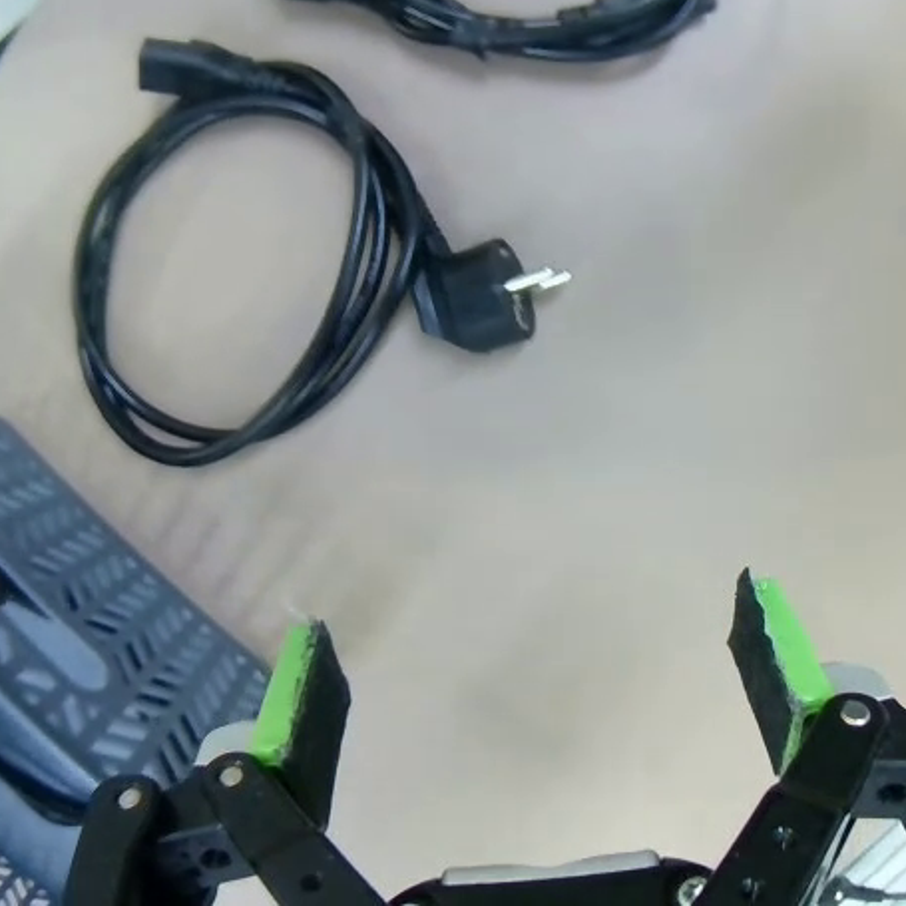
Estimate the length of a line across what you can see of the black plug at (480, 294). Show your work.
Physical size ≈ 4.4 cm
Endpoints: (425, 267), (535, 322)
Size in pixels = √((535 − 425)² + (322 − 267)²) = 123 px
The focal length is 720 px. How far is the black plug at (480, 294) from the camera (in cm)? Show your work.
Distance from the camera = focal length × physical size ÷ size in pixels = 720 × 4.4 ÷ 123 = 25.8 cm
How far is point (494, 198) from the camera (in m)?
0.261
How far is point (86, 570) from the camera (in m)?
0.246
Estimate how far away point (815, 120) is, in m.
0.257
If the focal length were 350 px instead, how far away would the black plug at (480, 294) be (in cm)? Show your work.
Distance from the camera = focal length × physical size ÷ size in pixels = 350 × 4.4 ÷ 123 = 12.5 cm
